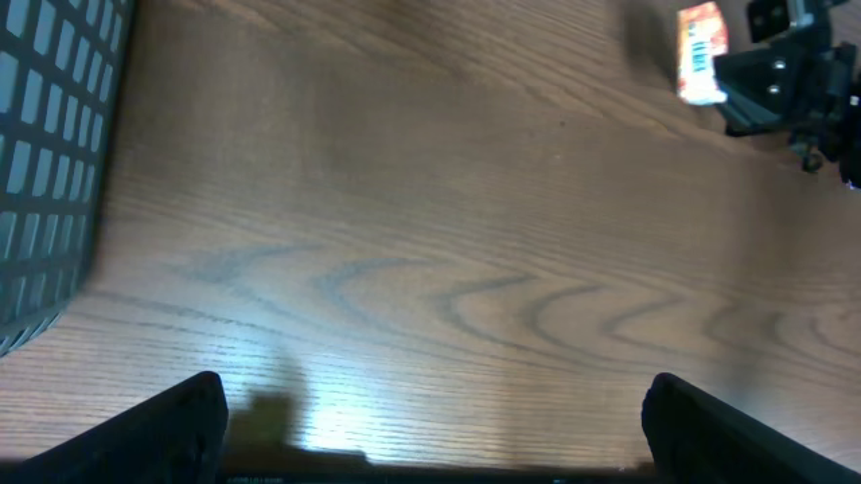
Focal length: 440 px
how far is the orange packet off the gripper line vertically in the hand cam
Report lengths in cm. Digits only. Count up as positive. +8.1
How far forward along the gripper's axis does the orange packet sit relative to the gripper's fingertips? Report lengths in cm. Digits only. 34.3
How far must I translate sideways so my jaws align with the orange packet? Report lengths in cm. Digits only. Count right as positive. +22.8
